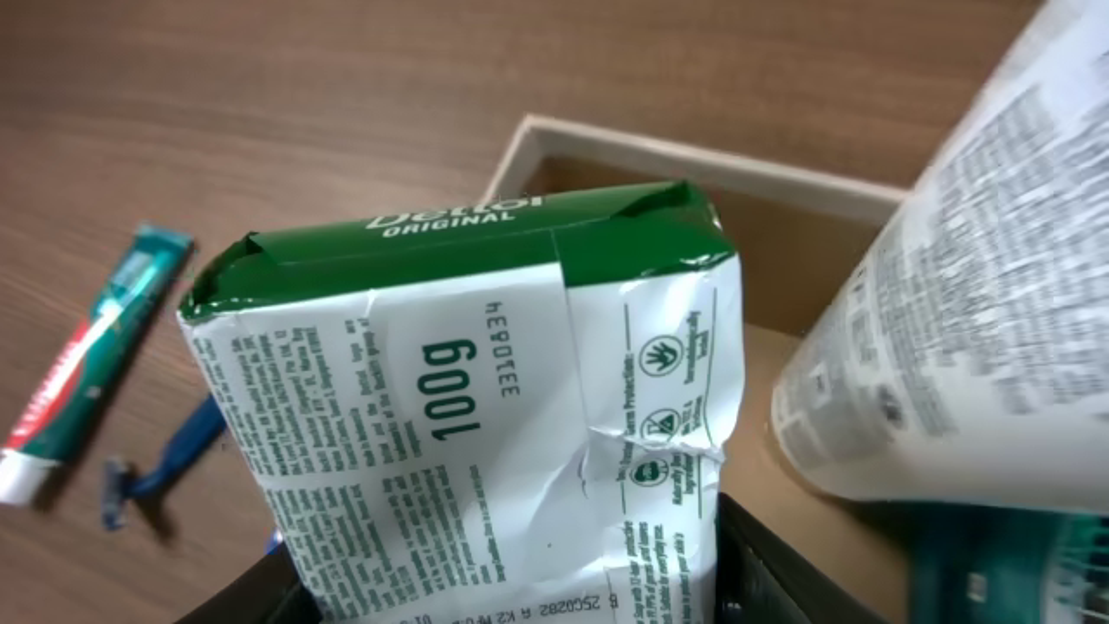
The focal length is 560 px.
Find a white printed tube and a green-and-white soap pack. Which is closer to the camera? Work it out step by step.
White printed tube: pixel (936, 295), depth ≈ 8.3 cm
Green-and-white soap pack: pixel (487, 399), depth ≈ 5.7 cm
Comparison: 5.7 < 8.3
Closer to the camera: green-and-white soap pack
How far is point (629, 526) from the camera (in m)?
0.066
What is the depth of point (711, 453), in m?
0.063
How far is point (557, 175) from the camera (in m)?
0.157
